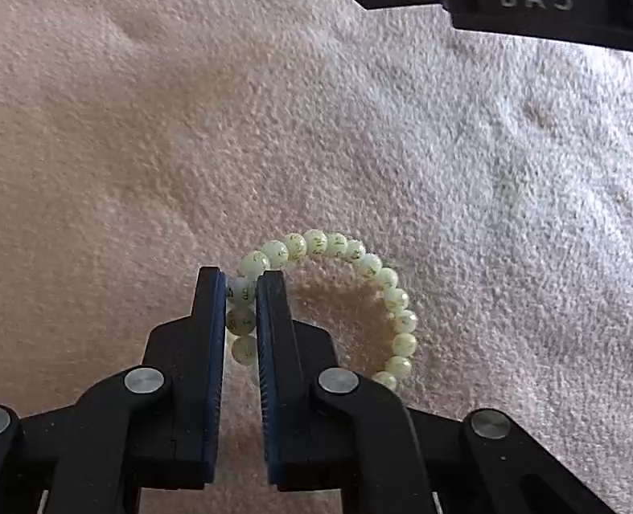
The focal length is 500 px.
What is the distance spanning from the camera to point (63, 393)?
0.125 m

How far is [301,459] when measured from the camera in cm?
7.4

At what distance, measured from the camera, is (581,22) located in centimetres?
7.9

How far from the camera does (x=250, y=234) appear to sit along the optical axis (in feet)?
0.513

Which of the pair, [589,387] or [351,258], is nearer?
[351,258]

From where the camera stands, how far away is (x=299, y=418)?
80 mm

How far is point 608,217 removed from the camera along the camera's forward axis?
20.1 centimetres

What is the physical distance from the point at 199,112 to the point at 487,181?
0.115 m

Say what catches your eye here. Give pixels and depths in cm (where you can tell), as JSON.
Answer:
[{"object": "pink blanket", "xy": [154, 13], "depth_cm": 17.7}, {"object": "pale green bead bracelet", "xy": [367, 269]}]

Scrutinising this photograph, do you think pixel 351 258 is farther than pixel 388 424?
Yes

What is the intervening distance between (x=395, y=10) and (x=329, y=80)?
0.062m

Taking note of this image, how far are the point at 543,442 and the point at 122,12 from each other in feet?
0.769

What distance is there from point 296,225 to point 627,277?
0.153 meters

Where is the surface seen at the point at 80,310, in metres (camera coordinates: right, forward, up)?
(-0.068, 0.134, -0.018)

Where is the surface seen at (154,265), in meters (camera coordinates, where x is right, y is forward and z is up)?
(-0.049, 0.145, -0.003)

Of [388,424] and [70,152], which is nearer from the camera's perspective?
[388,424]

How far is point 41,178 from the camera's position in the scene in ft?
0.468

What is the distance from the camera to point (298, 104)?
0.583ft
